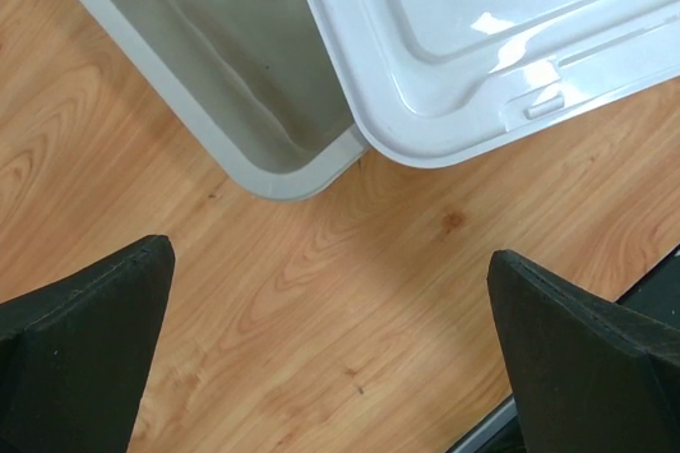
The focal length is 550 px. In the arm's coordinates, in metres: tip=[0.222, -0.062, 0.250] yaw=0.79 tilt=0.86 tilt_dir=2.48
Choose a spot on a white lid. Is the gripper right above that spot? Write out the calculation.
White lid: at (494, 31)
Where the gripper would land: (377, 203)
Error right in the picture ≈ 0.053 m
Error up in the picture ≈ 0.078 m
Picture right, in the arm's axes = (cos(yaw), sin(yaw)) = (cos(0.79), sin(0.79)) = (0.704, 0.710)
Picture up, in the arm's axes = (-sin(yaw), cos(yaw)) = (-0.710, 0.704)
Move = error right * picture right + error up * picture up = 0.053 * (0.704, 0.710) + 0.078 * (-0.710, 0.704) = (-0.018, 0.093) m
Target = tip + move = (0.222, -0.062) + (-0.018, 0.093) = (0.204, 0.031) m
Distance to move = sqrt((-0.018)^2 + 0.093^2) = 0.095 m
Lined up (within 0.02 m)? 0.095 >= 0.02, so no
